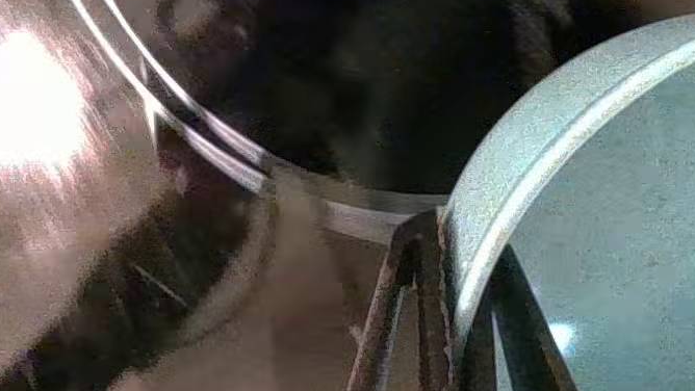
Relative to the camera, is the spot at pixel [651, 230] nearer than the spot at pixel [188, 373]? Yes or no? yes
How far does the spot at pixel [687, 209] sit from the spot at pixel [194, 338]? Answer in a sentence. I get 5.1 inches.
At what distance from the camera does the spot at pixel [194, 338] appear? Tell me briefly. Depth: 7.2 inches.
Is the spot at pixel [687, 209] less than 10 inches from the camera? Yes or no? yes
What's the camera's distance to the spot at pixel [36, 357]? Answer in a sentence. The spot at pixel [36, 357] sits about 7.0 inches away.
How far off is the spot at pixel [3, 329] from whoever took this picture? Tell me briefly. 6.7 inches.
